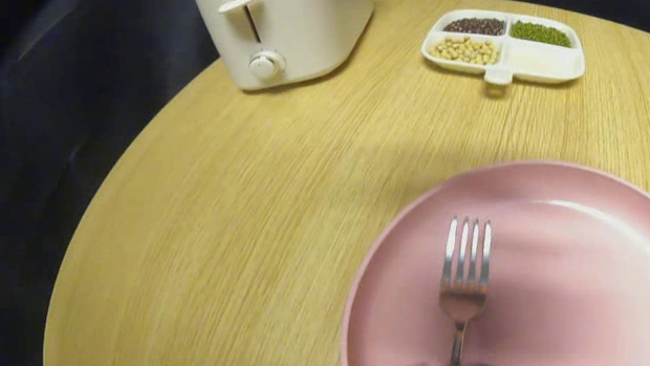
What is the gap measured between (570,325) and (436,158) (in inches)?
6.13

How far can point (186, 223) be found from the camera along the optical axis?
0.891 ft

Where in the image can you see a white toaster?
(286,7)

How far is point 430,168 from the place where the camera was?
23.0 centimetres

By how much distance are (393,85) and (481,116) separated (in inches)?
3.71

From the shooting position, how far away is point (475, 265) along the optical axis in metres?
0.164

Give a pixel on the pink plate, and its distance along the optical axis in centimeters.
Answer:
(602, 311), 12.3 centimeters

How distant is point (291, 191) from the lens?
0.834 feet

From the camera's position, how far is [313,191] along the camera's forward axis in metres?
0.247

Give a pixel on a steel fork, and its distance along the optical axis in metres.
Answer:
(463, 279), 0.161 metres

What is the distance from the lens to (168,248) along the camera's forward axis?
0.263 m

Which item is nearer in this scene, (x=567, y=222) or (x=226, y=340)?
(x=567, y=222)

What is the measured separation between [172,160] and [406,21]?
33.6cm

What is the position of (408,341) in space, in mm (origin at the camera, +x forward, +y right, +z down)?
(150, 37, 90)

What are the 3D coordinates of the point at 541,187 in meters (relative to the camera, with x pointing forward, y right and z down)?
(0.172, 0.124, -0.001)

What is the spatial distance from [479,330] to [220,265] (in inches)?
6.98

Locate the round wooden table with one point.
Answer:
(215, 249)

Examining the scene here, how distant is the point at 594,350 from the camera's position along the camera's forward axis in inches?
4.43

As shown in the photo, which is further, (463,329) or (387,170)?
(387,170)

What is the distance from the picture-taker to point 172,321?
219 mm
